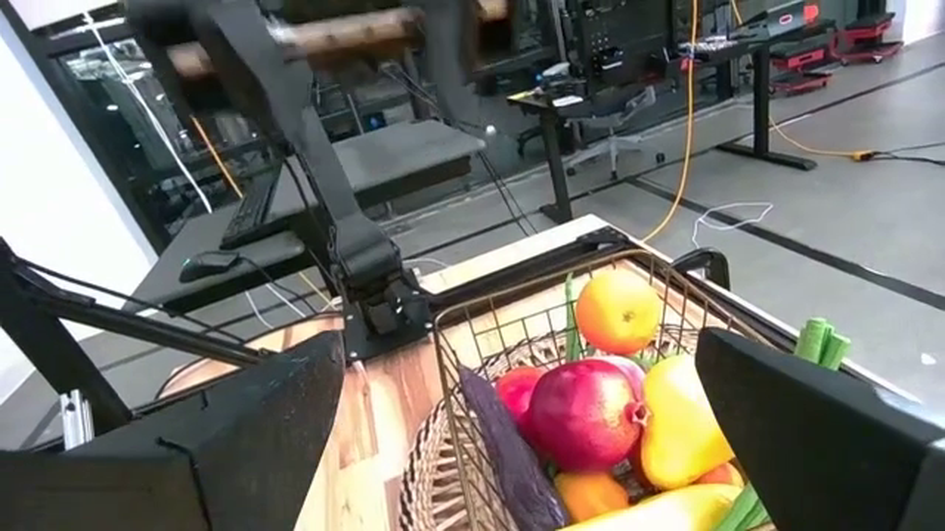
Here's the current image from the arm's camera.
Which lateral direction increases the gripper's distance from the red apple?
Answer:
Left.
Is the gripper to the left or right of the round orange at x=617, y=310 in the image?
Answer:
Left.
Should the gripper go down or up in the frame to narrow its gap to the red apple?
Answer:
Down.
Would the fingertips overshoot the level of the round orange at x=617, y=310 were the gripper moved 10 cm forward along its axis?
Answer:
Nope.
